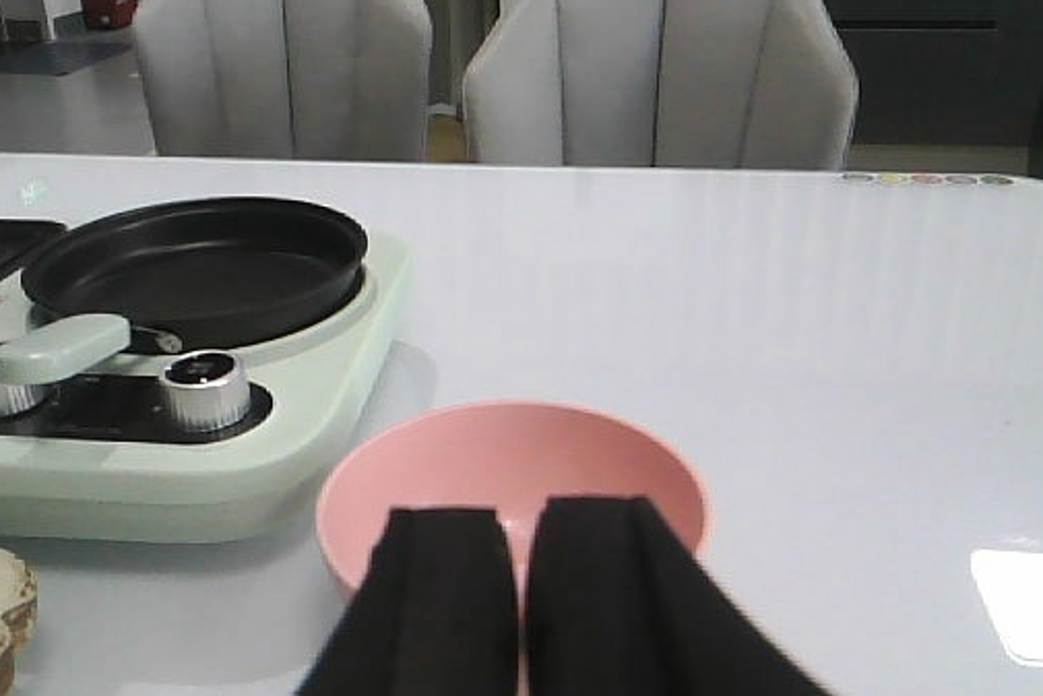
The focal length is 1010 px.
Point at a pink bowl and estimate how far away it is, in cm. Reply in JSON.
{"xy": [490, 455], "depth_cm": 40.0}
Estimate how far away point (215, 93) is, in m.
1.731
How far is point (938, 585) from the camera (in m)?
0.390
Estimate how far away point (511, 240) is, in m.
0.736
